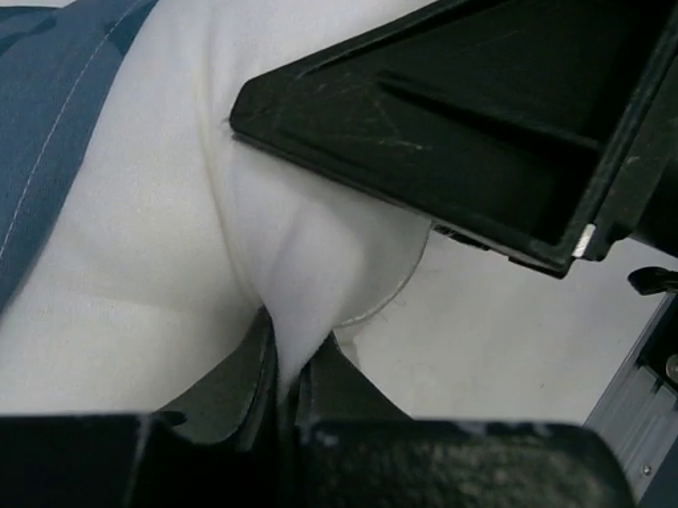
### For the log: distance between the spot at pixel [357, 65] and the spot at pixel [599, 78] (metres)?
0.056

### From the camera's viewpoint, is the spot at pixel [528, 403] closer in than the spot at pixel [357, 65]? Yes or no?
No

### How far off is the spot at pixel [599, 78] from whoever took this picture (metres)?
0.121

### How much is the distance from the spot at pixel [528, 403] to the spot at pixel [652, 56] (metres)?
0.442

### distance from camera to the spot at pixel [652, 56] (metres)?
0.111

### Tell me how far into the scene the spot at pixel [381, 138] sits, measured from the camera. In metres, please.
0.124

